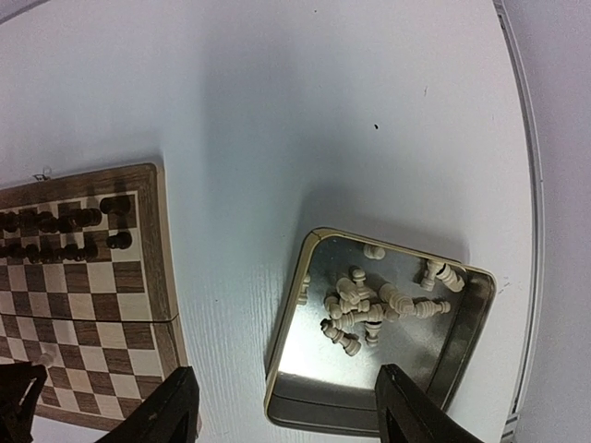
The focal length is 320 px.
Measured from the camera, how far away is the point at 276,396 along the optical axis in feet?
0.962

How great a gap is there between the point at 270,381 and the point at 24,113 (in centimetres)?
40.5

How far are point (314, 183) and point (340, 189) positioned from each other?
0.025 meters

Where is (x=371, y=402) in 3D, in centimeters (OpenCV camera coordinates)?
(9.0, 19.7, 30.0)

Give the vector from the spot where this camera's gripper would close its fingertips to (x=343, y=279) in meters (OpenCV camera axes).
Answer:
(0.051, 0.001, 0.194)

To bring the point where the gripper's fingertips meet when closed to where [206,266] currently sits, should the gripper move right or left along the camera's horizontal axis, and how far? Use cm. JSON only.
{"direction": "left", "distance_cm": 7.7}

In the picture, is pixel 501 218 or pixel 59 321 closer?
pixel 59 321

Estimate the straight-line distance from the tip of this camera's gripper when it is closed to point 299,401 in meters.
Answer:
0.241

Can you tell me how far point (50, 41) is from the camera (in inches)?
10.72

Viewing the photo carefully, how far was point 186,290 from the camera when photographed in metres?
0.291

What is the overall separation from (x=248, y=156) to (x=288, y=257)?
100 mm

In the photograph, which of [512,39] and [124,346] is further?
[512,39]

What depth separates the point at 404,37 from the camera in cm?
28.8

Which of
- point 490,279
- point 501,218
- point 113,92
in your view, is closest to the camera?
point 490,279

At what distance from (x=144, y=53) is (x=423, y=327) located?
0.410 metres

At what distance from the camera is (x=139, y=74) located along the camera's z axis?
0.918ft

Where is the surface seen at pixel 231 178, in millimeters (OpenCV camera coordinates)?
(-53, -40, 288)

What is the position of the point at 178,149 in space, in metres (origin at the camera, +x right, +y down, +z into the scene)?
(-0.105, -0.069, 0.285)

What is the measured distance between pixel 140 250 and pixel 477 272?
1.011 feet

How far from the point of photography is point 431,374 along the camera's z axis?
11.85 inches

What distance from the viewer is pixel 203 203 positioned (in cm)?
28.8

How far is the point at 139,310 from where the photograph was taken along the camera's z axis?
0.265 meters

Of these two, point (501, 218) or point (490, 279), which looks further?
point (501, 218)

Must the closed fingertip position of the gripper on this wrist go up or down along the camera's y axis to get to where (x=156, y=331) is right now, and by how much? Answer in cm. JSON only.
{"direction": "down", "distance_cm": 5.0}

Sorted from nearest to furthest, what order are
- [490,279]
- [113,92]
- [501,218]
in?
[490,279], [113,92], [501,218]

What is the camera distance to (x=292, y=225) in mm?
292

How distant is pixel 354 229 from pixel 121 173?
222 millimetres
